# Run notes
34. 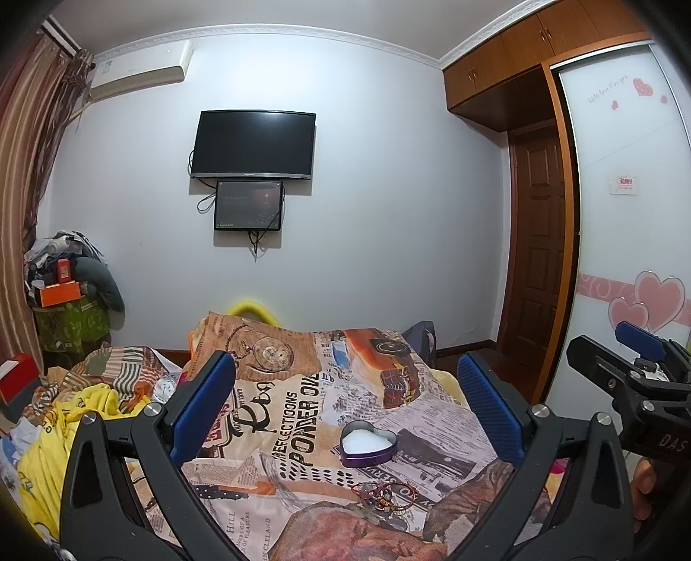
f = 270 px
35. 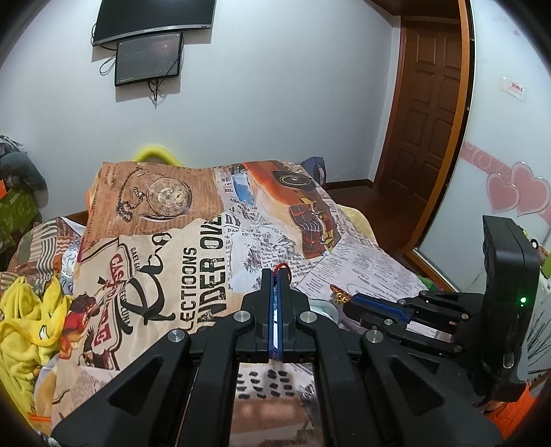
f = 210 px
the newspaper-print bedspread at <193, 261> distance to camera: 12.6 inches
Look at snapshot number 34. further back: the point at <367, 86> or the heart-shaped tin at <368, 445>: The point at <367, 86>
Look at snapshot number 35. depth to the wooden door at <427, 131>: 53.9 inches
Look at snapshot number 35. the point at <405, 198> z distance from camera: 69.3 inches
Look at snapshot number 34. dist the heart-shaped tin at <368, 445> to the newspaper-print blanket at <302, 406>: 6.8 inches
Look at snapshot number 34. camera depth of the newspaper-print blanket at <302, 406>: 19.9 inches
